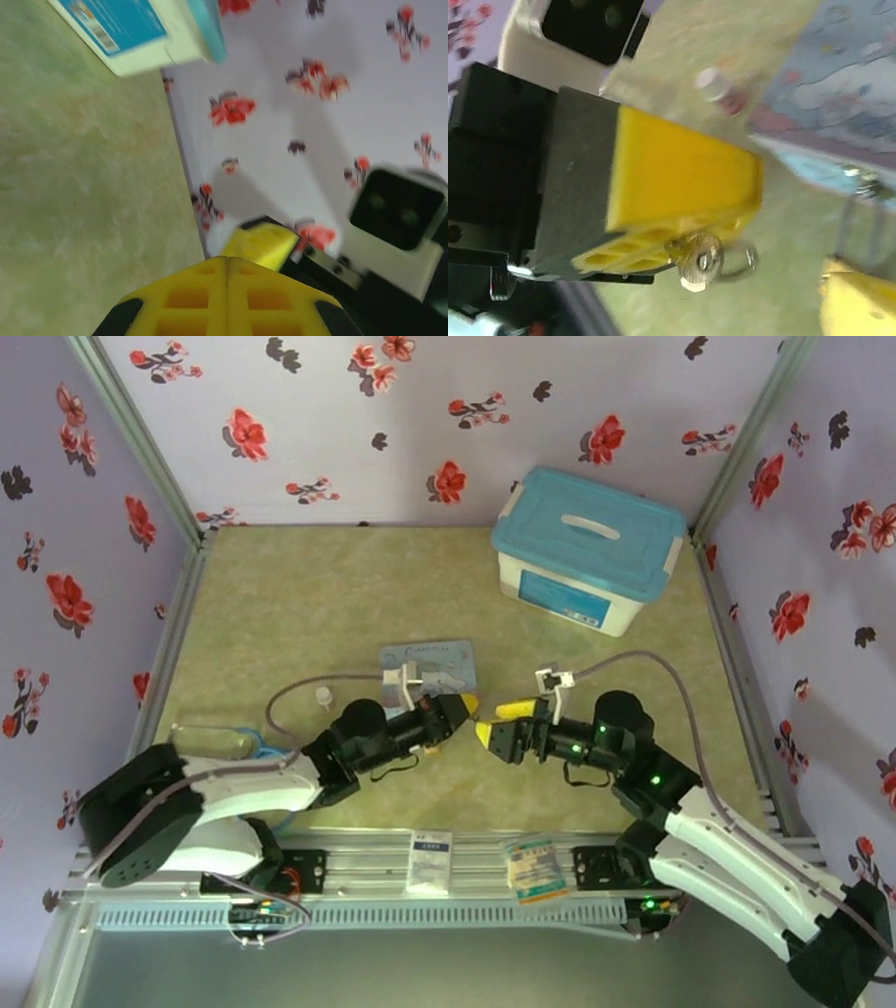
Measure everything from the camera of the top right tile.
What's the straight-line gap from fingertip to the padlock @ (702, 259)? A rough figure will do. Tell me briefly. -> Something like 4 cm.
